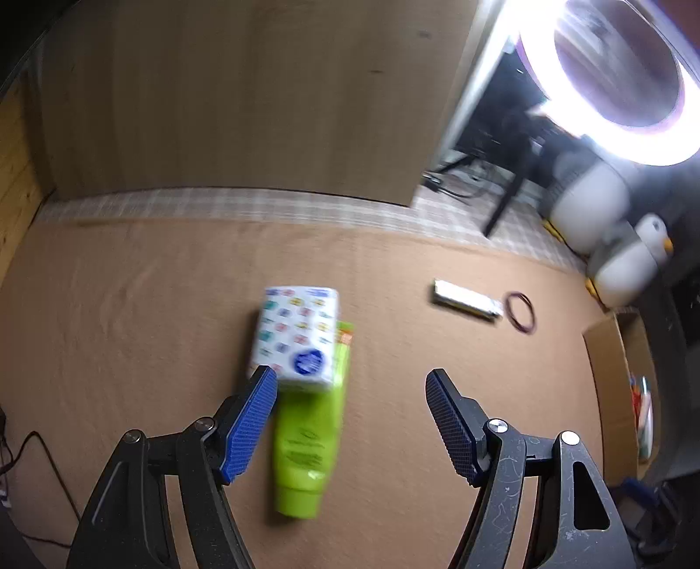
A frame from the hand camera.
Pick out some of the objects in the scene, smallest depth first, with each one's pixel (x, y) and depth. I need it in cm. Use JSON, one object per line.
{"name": "green tube", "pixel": [309, 428], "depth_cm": 17.0}
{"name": "white patterned box", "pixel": [295, 331], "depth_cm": 17.7}
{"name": "black tripod", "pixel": [527, 134], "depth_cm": 25.8}

